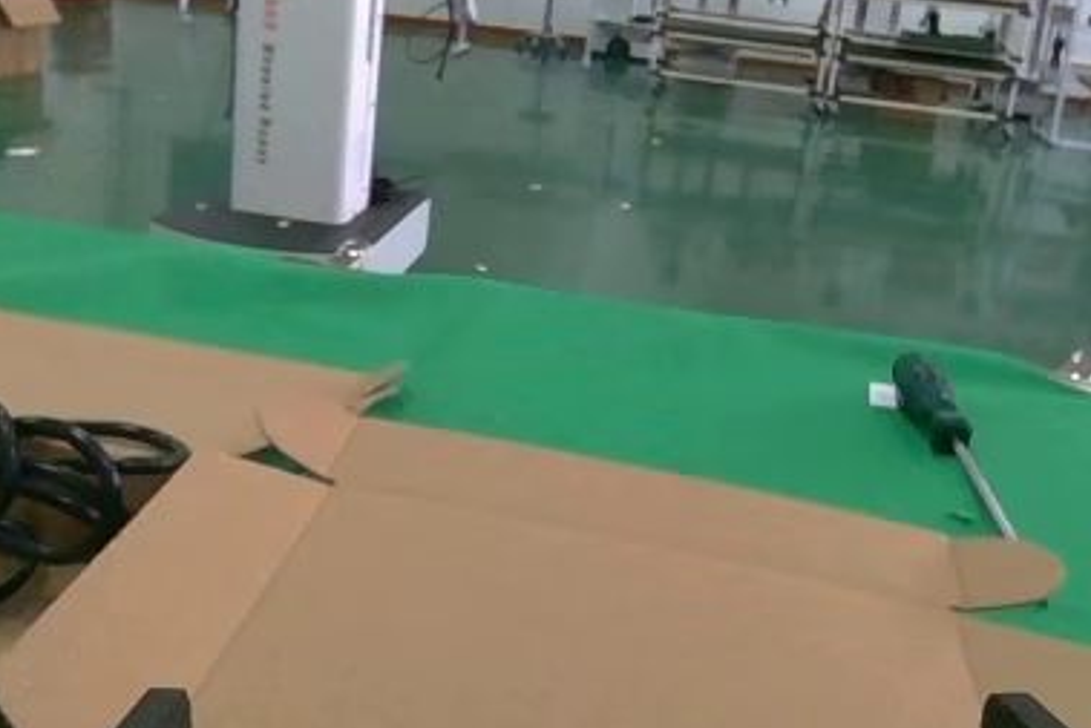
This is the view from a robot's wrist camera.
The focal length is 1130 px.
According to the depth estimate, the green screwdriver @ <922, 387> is 655mm from the camera.
